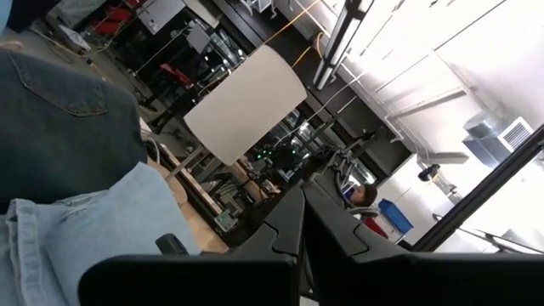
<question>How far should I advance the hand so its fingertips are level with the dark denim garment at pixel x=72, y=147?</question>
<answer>252 mm</answer>
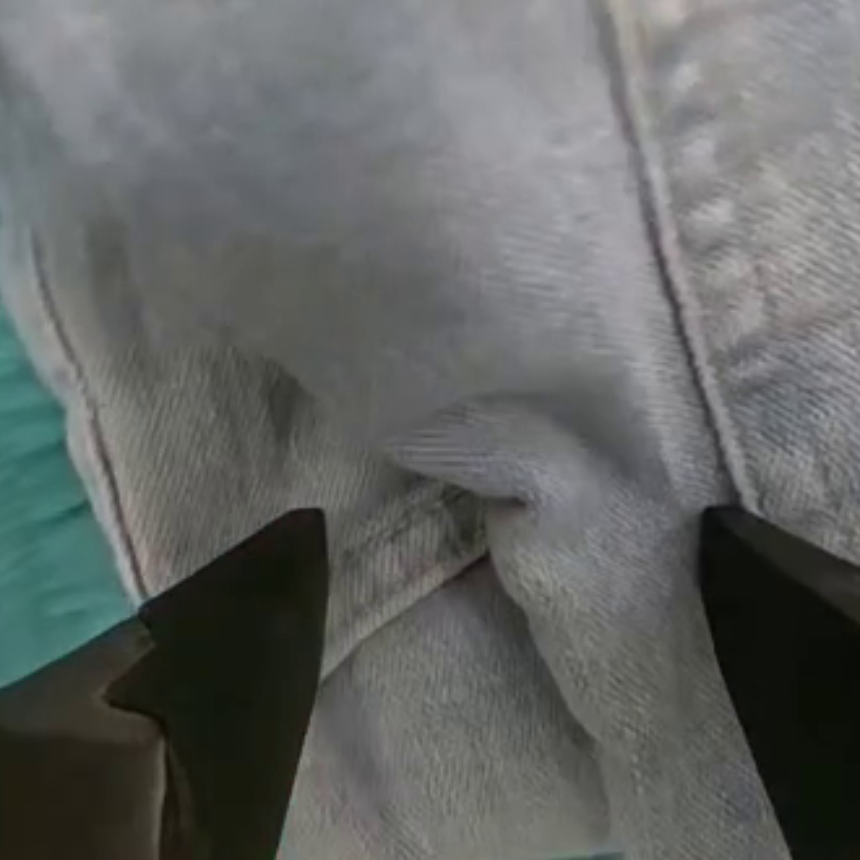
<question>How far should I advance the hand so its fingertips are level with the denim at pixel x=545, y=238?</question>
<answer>10 mm</answer>
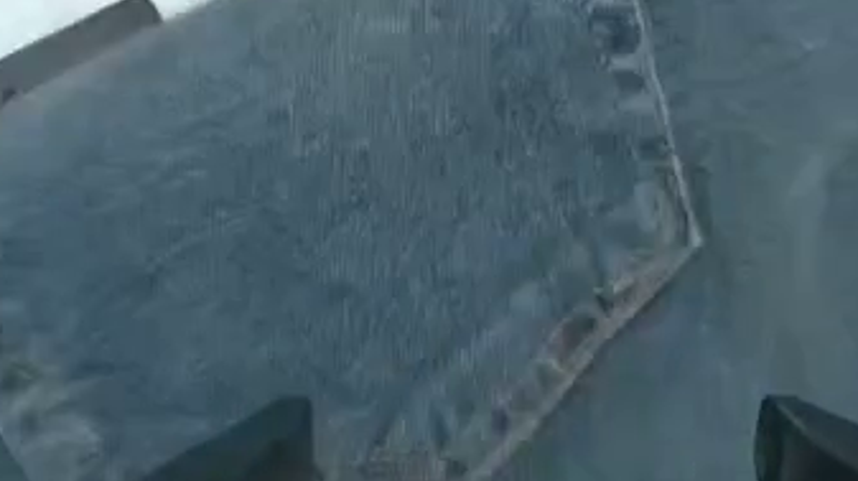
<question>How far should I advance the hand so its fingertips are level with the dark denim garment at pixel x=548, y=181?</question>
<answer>71 mm</answer>
